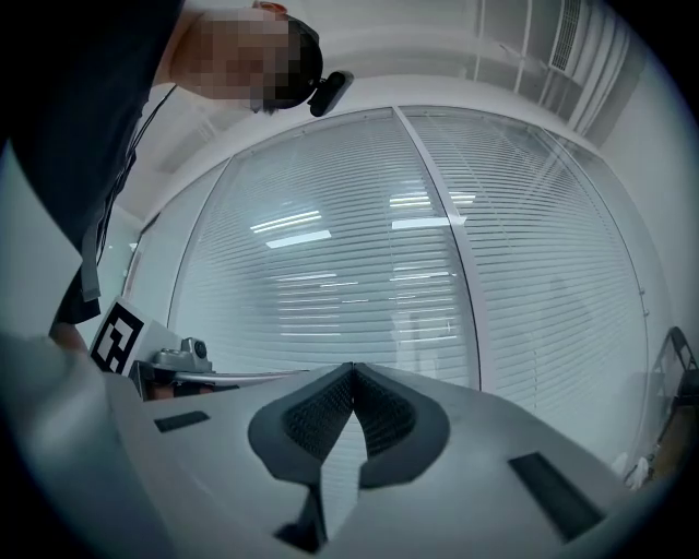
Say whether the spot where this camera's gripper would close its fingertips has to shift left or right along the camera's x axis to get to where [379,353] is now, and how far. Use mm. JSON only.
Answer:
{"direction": "right", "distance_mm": 59}

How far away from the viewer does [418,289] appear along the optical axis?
1.095 feet

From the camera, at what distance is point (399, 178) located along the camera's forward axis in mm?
443

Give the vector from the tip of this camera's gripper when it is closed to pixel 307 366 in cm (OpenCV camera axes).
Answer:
(-9.3, 13.0, 22.2)

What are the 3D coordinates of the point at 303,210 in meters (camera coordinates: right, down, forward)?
(-0.156, -0.223, 0.474)

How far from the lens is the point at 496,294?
0.29 metres

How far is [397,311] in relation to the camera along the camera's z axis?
0.33 meters

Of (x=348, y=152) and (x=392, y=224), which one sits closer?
(x=392, y=224)

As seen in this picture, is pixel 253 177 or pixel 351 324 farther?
pixel 253 177

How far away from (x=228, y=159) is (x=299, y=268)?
1119 mm

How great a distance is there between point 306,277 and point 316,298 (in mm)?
61

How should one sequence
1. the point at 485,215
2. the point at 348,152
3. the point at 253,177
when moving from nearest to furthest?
the point at 485,215, the point at 348,152, the point at 253,177

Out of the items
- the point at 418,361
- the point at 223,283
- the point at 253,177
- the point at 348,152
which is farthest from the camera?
the point at 253,177

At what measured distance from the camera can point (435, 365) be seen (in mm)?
282

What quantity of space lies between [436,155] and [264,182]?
672mm

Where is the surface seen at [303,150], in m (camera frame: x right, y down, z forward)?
(-0.229, -0.604, 0.616)

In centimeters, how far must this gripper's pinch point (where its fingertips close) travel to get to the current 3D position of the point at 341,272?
28.6

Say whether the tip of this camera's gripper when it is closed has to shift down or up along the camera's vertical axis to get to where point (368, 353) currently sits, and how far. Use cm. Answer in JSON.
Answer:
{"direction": "down", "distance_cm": 9.0}

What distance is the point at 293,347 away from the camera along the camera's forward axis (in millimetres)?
347

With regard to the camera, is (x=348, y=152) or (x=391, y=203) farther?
(x=348, y=152)

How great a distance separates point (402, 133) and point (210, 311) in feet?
3.21

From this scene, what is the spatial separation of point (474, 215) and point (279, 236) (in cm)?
55.0

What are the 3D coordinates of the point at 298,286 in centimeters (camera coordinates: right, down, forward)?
(-13.4, 1.1, 39.2)

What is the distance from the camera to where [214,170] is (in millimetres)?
810

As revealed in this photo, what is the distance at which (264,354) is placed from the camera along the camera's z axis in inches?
13.95

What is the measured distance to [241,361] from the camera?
0.36 meters

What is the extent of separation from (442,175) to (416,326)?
0.46 metres
